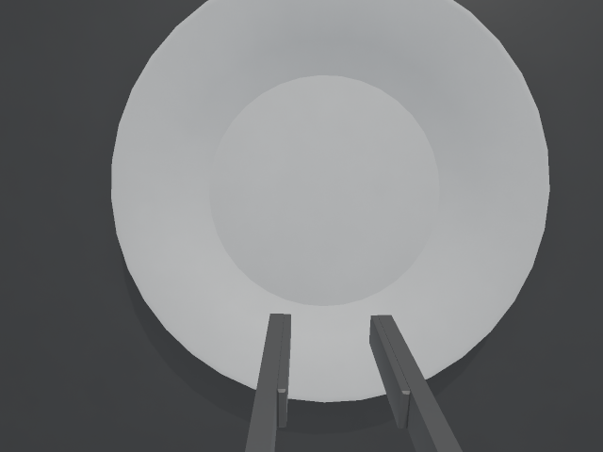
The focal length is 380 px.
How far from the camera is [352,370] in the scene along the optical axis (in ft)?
0.741

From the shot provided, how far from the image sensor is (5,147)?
248mm

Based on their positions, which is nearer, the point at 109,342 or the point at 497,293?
the point at 497,293

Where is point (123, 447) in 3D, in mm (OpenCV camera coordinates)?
(-124, 154, 262)

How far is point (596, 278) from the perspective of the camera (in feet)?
0.750

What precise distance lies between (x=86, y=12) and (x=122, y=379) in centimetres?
24.0

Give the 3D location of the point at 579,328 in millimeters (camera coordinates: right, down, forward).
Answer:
(172, 63, 232)

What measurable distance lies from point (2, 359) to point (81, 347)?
5.9cm

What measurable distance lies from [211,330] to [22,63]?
210 millimetres

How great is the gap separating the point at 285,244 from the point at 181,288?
6.9 cm

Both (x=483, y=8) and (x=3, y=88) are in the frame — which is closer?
(x=483, y=8)

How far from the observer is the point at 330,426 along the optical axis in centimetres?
24.9

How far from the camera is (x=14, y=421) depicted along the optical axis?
0.266 meters

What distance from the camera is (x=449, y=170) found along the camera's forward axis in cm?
22.3

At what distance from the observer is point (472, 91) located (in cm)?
20.9

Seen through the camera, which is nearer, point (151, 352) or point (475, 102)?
point (475, 102)

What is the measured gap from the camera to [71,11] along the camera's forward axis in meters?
0.236

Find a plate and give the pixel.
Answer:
(330, 185)
